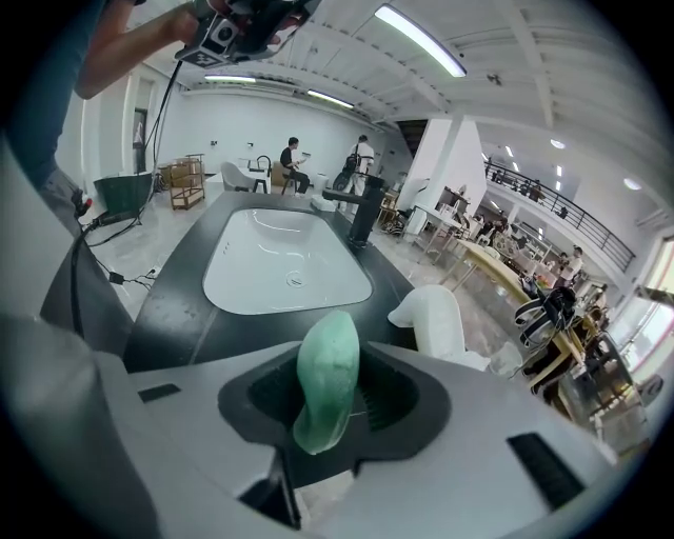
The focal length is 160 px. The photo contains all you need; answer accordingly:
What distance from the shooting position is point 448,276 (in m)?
1.30

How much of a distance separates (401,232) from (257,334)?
3104mm

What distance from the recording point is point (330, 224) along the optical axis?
0.51 metres

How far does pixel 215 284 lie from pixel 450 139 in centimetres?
351.6

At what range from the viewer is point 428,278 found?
208.4 centimetres

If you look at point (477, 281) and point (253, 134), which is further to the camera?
point (253, 134)

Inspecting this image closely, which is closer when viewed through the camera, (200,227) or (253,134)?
(200,227)

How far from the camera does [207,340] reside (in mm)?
132

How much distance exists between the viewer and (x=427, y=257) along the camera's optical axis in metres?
2.68

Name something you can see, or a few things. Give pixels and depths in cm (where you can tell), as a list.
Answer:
- soap [330, 370]
- sink [285, 270]: 46.4 cm

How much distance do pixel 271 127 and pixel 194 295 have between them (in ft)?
18.05

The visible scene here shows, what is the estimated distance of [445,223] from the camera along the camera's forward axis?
199.3 centimetres

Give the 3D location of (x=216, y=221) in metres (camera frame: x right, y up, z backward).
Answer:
(-0.314, 0.112, -0.335)

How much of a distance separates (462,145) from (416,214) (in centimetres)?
167.1

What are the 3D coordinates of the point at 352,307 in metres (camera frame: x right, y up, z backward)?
(0.020, -0.066, -0.237)

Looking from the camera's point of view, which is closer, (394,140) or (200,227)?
(200,227)

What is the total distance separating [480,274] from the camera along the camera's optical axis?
2.65 m

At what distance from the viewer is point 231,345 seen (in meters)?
0.14
